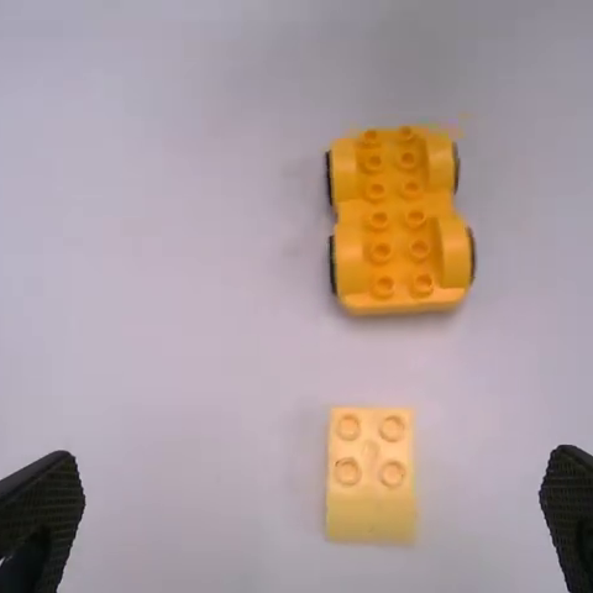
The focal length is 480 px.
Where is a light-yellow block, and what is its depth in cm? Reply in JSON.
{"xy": [371, 475], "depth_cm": 17.3}
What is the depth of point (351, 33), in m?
0.294
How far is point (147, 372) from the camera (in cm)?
22.1
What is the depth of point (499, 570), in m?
0.174
